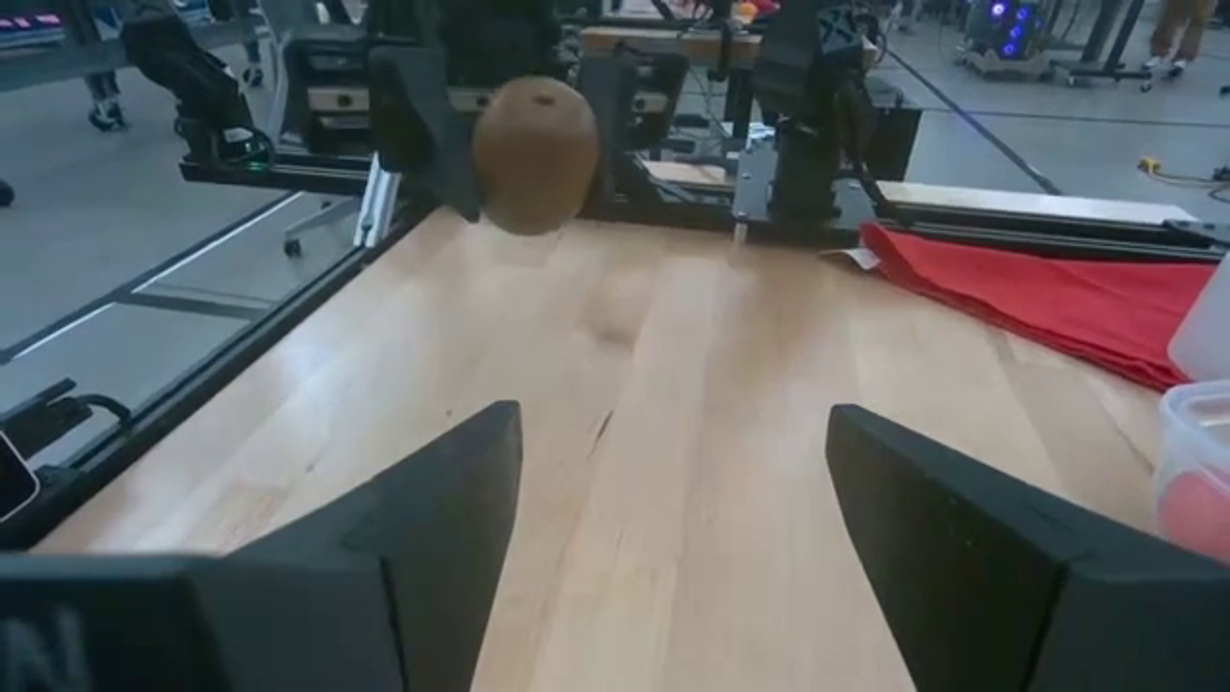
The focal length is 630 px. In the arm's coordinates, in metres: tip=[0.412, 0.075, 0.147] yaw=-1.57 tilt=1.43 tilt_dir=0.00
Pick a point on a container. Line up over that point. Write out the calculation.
Container: at (1194, 469)
Spot straight below the gripper: below the image
Error right in the image: about 0.229 m
Error up in the image: about 0.109 m
Image right, in the arm's axes = (cos(yaw), sin(yaw)) = (cos(-1.57), sin(-1.57)) = (0.001, -1.000)
Image up, in the arm's axes = (-sin(yaw), cos(yaw)) = (1.000, 0.001)
Move = error right * image right + error up * image up = 0.229 * (0.001, -1.000) + 0.109 * (1.000, 0.001) = (0.109, -0.229) m
Target = tip + move = (0.412, 0.075) + (0.109, -0.229) = (0.521, -0.154) m
Length of the move = sqrt(0.109^2 + (-0.229)^2) = 0.254 m
Lined up already (within 0.02 m)? 0.254 >= 0.02, so no
